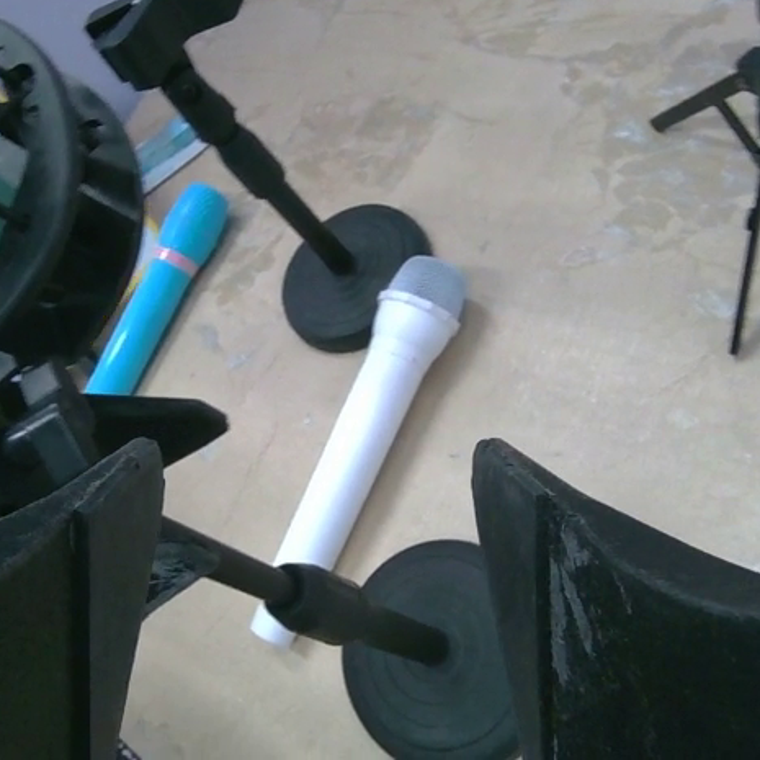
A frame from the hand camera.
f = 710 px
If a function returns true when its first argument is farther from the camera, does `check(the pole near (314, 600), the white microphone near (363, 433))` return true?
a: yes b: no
b: no
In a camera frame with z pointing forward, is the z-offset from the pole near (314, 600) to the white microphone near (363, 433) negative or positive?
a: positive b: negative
a: positive
